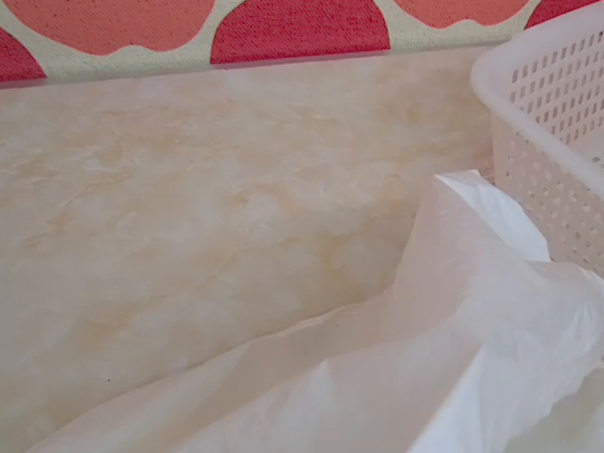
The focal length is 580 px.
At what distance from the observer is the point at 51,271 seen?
0.420 metres

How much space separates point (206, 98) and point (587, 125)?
334 mm

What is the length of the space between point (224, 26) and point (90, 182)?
0.699 feet

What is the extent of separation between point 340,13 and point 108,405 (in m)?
0.428

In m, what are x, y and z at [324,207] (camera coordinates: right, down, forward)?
(0.019, -0.011, 0.457)

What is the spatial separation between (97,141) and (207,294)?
0.185 metres

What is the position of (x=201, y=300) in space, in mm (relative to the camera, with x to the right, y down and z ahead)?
(-66, 49, 399)

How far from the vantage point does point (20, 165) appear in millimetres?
493

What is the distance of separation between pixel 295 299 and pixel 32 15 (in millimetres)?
359

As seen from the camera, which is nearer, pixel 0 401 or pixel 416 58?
pixel 0 401

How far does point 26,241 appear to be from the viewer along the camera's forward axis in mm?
441

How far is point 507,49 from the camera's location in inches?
15.96

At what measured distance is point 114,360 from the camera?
0.369m

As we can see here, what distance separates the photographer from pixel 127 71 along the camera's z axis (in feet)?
2.017

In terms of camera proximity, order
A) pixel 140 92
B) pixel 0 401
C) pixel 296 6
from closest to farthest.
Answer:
pixel 0 401
pixel 140 92
pixel 296 6

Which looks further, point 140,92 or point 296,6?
point 296,6

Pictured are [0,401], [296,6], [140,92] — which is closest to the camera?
[0,401]

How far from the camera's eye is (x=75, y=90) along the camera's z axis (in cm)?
55.9

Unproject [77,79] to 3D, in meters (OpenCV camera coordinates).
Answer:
(-0.214, -0.128, 0.612)

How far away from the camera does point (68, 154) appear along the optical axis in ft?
1.651

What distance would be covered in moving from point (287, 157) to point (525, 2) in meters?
0.334

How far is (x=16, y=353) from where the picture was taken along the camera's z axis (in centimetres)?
37.6
